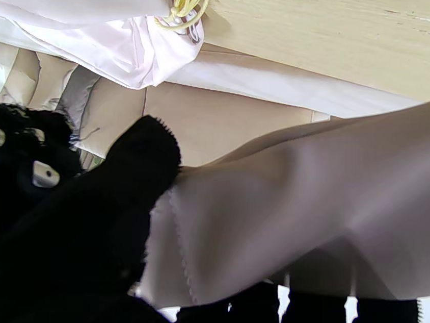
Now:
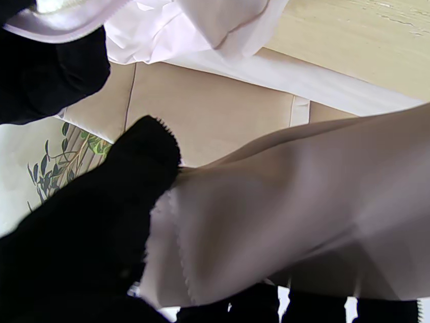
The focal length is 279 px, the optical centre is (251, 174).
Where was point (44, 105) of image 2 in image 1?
moved
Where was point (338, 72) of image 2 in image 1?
[359, 84]
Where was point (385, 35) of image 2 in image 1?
[420, 49]
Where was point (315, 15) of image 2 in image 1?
[339, 31]
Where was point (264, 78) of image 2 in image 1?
[280, 94]
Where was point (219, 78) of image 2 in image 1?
[233, 96]
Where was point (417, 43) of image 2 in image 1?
out of view
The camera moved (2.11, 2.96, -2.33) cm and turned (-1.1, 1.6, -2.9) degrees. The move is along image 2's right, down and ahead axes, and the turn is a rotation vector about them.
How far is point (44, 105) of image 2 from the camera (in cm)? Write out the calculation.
In image 1: it moved, so can't triangulate
Depth by eye ≈ 13.9 cm
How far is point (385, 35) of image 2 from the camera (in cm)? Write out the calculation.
In image 1: (420, 49)
Lens distortion: small
With the camera's turn undone = (420, 49) rotated by (1.1, -1.6, 2.9) degrees = (417, 53)
Shift in x = 417 - 385 = 32 px
Pixels from centre = 417 - 251 = 166 px
Depth = (focal length × move right - pixels from centre × move ahead) / shift = (279 × 2.11 - 166 × (-2.33)) / 32 = (588.69 - (-386.78)) / 32 = 975.47 / 32 = 30.5 cm
